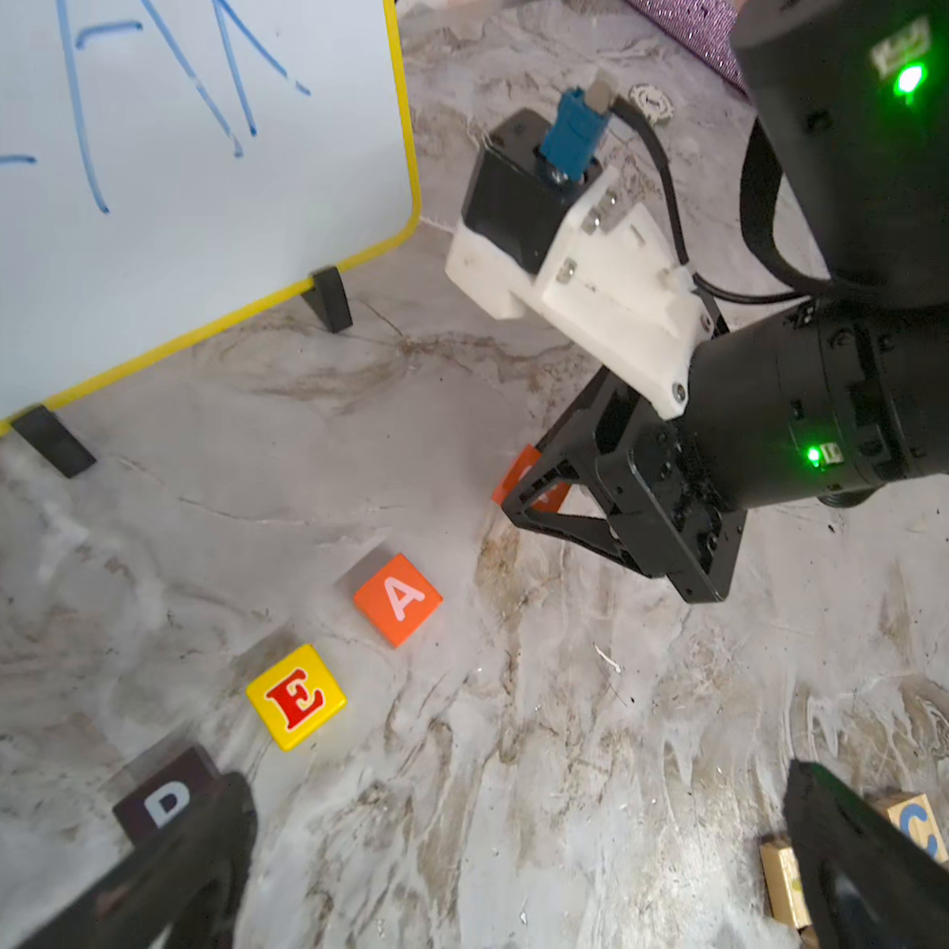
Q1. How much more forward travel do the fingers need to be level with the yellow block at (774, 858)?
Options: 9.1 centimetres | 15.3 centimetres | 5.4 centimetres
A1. 9.1 centimetres

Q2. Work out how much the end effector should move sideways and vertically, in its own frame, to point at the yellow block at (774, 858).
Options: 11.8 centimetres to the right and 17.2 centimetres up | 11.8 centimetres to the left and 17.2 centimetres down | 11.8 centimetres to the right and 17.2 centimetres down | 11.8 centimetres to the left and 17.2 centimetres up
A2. 11.8 centimetres to the right and 17.2 centimetres down

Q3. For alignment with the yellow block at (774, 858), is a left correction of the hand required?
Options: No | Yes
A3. No

